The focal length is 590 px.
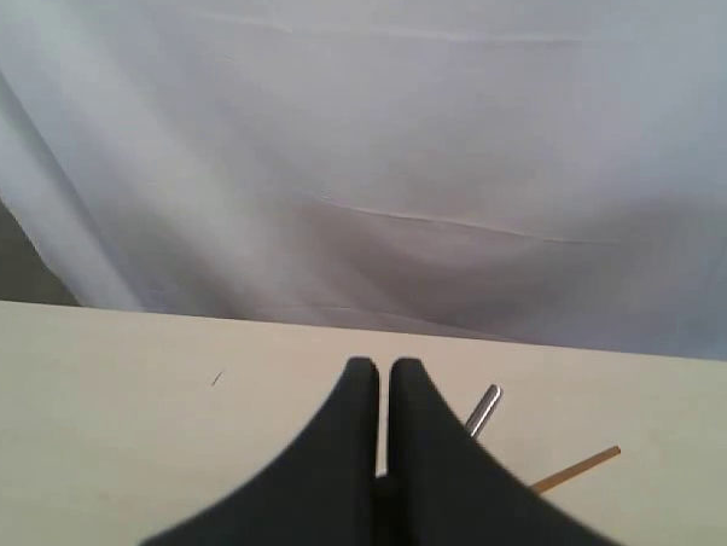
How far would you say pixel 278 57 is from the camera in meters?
0.72

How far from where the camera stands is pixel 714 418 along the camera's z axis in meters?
0.49

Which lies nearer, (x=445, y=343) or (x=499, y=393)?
(x=499, y=393)

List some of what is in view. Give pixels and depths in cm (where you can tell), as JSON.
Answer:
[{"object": "steel handle", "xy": [484, 408]}, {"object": "chopstick", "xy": [577, 470], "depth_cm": 47.6}]

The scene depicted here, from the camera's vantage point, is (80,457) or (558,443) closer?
(558,443)

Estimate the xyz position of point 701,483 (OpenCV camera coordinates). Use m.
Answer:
(0.252, 0.157, 0.453)

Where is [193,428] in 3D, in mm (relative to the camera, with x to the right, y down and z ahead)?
(-158, 144, 565)

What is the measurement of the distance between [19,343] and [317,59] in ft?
1.55

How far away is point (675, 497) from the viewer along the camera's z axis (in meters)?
0.45

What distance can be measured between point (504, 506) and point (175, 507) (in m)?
0.51

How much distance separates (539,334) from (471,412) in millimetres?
455

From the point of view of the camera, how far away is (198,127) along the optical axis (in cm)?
82.6

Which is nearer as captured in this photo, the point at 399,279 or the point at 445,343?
the point at 445,343

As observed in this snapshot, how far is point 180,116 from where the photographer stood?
82.1 centimetres

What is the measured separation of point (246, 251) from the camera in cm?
98.5

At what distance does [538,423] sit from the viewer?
0.51 meters

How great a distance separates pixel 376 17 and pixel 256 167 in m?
0.29

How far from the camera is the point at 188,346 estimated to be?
0.64m
